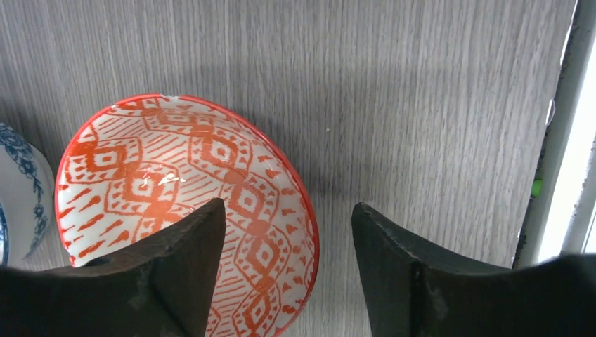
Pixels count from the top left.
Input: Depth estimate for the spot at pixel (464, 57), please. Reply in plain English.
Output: About 5.4 in from the camera.
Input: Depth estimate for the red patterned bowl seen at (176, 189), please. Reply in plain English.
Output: About 6.3 in from the camera.
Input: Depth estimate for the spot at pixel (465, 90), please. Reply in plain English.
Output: About 5.5 in from the camera.
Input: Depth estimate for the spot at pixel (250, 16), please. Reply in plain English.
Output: About 5.9 in from the camera.
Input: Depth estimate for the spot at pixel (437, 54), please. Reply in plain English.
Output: About 5.4 in from the camera.
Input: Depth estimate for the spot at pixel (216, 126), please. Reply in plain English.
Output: About 5.4 in from the camera.
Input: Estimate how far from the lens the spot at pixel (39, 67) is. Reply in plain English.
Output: The depth is 7.1 in.
